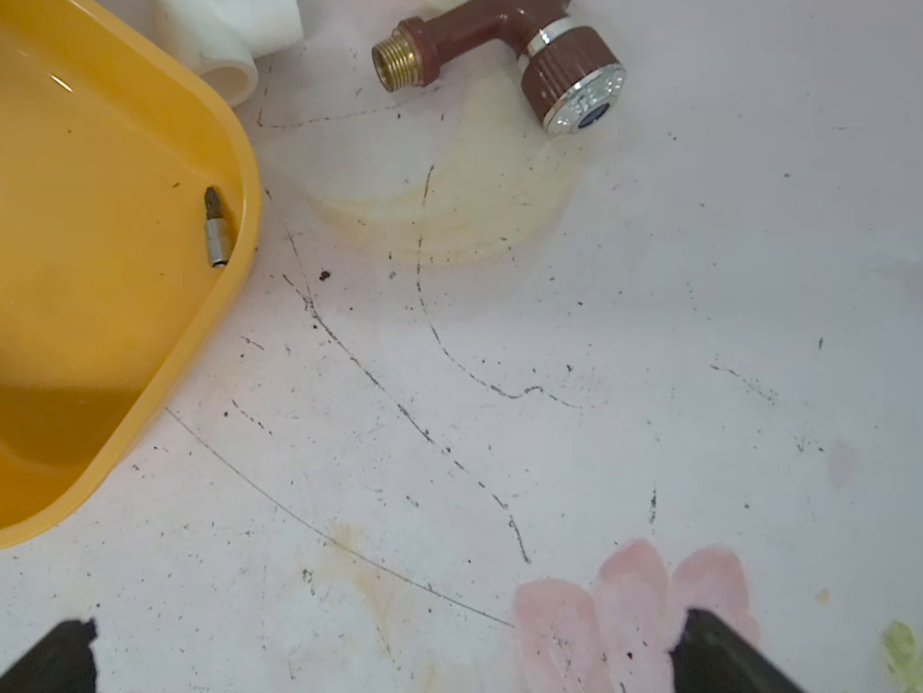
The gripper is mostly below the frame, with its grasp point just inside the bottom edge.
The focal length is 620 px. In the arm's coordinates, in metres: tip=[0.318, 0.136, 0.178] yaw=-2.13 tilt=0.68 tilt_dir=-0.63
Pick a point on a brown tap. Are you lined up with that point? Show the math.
Brown tap: pixel (572, 79)
Going straight down, the gripper lands at: (357, 520)
Gap right in the image: about 0.083 m
Gap up in the image: about 0.163 m
Image right, in the arm's axes = (cos(yaw), sin(yaw)) = (cos(-2.13), sin(-2.13)) = (-0.531, -0.848)
Image up, in the arm's axes = (-sin(yaw), cos(yaw)) = (0.848, -0.531)
Move = gap right * image right + gap up * image up = 0.083 * (-0.531, -0.848) + 0.163 * (0.848, -0.531) = (0.094, -0.157) m
Target = tip + move = (0.318, 0.136) + (0.094, -0.157) = (0.412, -0.021) m
Distance to move = sqrt(0.094^2 + (-0.157)^2) = 0.183 m
Lined up (within 0.02 m)? 0.183 >= 0.02, so no
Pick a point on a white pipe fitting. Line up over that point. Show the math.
White pipe fitting: pixel (225, 3)
Going straight down, the gripper lands at: (357, 520)
Gap right in the image: about -0.058 m
Gap up in the image: about 0.188 m
Image right, in the arm's axes = (cos(yaw), sin(yaw)) = (cos(-2.13), sin(-2.13)) = (-0.531, -0.848)
Image up, in the arm's axes = (-sin(yaw), cos(yaw)) = (0.848, -0.531)
Move = gap right * image right + gap up * image up = -0.058 * (-0.531, -0.848) + 0.188 * (0.848, -0.531) = (0.190, -0.051) m
Target = tip + move = (0.318, 0.136) + (0.190, -0.051) = (0.508, 0.085) m
Distance to move = sqrt(0.190^2 + (-0.051)^2) = 0.197 m
Lined up before the move (within 0.02 m)? 0.197 >= 0.02, so no
